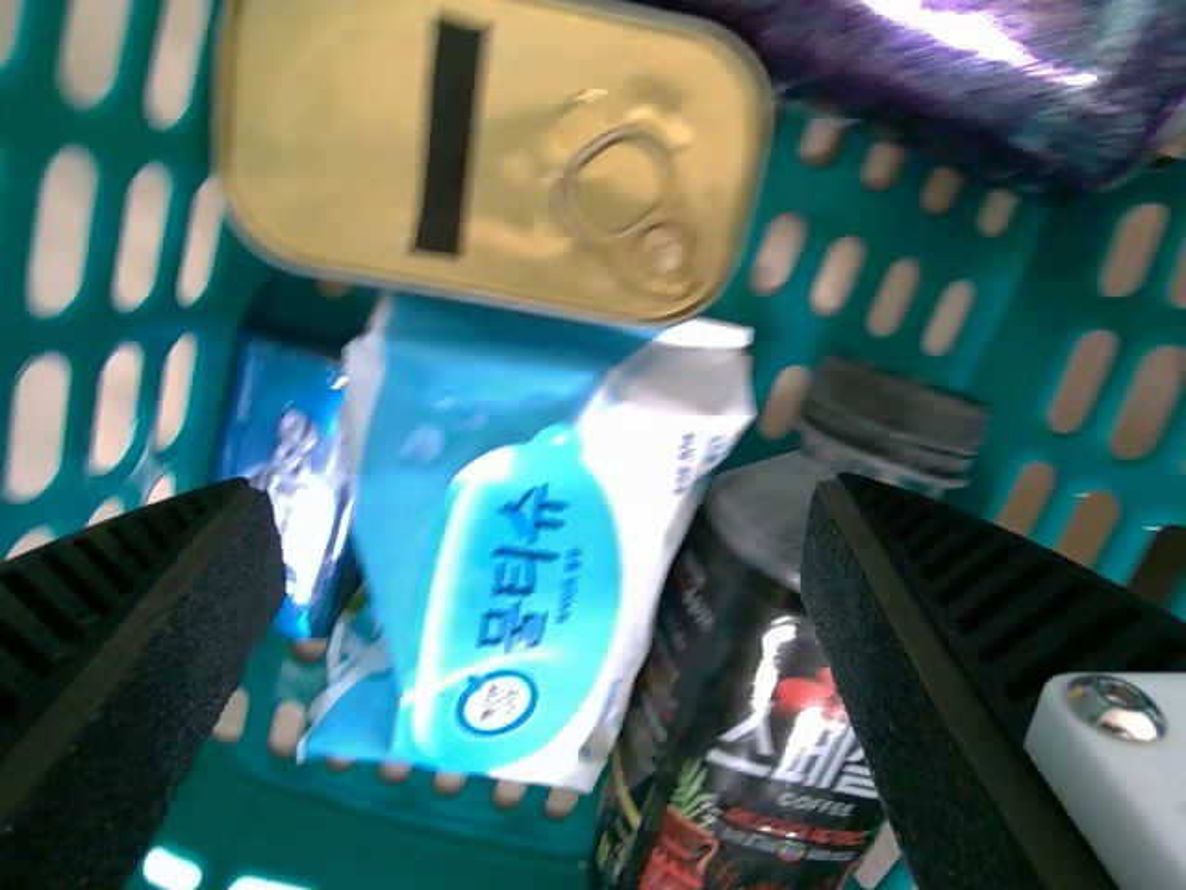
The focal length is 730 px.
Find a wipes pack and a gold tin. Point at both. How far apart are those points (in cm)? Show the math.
Wipes pack: pixel (532, 455), depth ≈ 15.3 cm
Gold tin: pixel (545, 156), depth ≈ 13.9 cm
Difference in the image plane ≈ 5.8 cm
Depth difference = 15.3 - 13.9 = 1.4 cm
Distance = √(difference in the image plane² + depth difference²) = √(5.8² + 1.4²) = 6.0 cm
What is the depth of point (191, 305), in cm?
15.3
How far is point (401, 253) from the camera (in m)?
0.142
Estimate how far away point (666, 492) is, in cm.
16.4
